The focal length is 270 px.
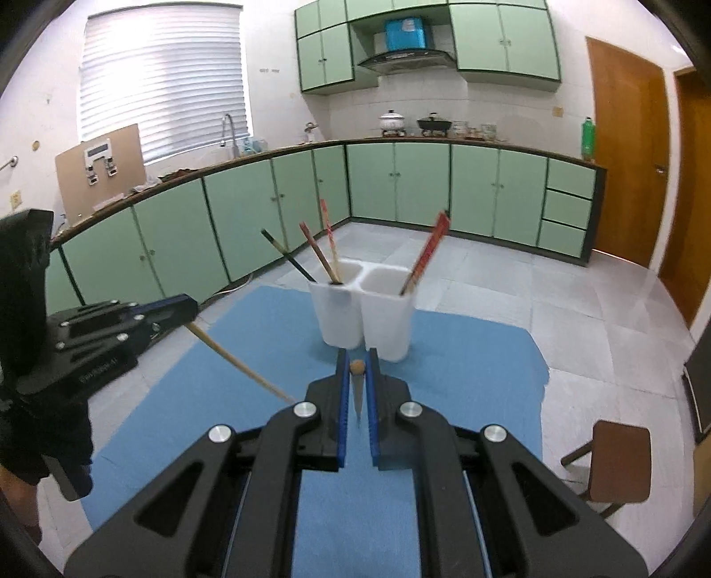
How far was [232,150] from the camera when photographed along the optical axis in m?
1.77

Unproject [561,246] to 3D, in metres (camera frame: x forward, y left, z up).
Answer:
(1.579, -1.502, 0.330)

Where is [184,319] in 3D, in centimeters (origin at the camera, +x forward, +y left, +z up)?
(15.9, 11.7, -1.8)

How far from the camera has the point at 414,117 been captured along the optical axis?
7.052 feet

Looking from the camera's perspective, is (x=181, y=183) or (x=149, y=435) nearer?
(x=149, y=435)

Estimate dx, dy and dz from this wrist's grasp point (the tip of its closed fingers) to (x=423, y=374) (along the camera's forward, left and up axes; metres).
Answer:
(0.242, -0.094, -0.082)

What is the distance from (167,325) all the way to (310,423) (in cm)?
12.9

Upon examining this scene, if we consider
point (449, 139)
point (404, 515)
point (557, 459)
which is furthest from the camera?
point (449, 139)

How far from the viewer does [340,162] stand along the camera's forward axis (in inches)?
85.84

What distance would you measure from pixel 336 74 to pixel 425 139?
1072 mm

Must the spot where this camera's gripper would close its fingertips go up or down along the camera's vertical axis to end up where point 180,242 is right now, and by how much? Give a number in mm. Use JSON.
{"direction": "up", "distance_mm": 300}

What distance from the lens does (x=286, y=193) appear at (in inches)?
68.94

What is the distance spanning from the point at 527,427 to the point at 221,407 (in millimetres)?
420

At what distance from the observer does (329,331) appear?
0.42 meters

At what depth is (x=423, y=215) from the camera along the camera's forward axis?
83.89 inches

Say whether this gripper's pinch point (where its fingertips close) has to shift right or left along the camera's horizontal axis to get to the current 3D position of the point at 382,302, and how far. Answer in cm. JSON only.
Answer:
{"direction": "right", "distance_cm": 3.1}

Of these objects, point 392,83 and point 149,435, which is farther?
point 392,83

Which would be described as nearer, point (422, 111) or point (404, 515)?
point (404, 515)

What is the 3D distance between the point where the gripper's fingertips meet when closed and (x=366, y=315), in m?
0.24

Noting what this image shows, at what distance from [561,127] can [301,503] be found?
104.45 inches

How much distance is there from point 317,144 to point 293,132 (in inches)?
23.89

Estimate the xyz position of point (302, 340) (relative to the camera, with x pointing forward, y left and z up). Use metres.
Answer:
(0.452, 0.092, -0.083)

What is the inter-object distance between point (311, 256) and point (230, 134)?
1.20m

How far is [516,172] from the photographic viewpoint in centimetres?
153.0

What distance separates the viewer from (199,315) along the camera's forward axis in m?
1.40

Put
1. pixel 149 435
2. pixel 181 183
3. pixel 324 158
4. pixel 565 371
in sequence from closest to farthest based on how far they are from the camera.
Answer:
pixel 149 435 → pixel 565 371 → pixel 181 183 → pixel 324 158

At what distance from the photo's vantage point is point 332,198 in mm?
2220
